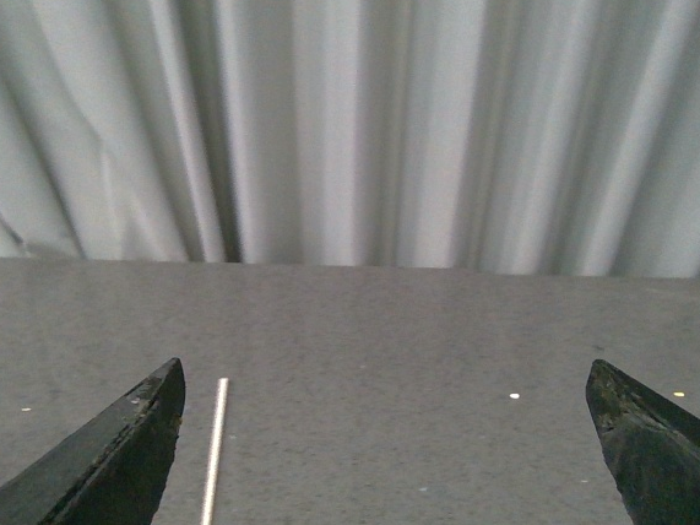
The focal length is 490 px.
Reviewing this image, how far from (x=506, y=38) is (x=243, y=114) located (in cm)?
32.7

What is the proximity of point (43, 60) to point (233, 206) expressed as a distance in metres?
0.285

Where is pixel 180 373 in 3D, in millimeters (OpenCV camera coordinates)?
(-34, 22, 97)

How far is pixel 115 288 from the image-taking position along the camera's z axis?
634 millimetres

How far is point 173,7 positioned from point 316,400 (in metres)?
0.443

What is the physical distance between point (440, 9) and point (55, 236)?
1.938 feet

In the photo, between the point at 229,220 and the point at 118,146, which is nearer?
the point at 118,146

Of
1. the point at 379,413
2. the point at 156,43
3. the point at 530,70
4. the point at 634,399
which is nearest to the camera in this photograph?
the point at 634,399

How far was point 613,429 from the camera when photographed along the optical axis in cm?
9.2

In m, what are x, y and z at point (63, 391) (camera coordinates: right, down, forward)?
(-0.287, 0.129, 0.476)

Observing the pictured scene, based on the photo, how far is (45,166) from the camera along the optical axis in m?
0.641

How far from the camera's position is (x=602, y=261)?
2.258ft

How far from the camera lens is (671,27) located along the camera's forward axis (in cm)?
52.5

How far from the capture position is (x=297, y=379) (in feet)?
1.638

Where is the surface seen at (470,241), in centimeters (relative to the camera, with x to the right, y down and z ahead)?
(17.4, -3.1, 71.4)

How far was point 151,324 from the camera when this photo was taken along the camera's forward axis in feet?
1.871

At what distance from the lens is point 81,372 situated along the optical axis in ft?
1.640

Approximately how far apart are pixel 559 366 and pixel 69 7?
64.1 cm

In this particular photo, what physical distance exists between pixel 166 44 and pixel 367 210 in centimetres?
31.7

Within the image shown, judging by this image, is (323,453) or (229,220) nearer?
(323,453)

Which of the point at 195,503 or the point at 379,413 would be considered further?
the point at 379,413

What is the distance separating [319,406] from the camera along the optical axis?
0.467 metres

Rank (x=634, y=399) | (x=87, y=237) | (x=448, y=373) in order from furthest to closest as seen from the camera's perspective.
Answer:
(x=87, y=237)
(x=448, y=373)
(x=634, y=399)
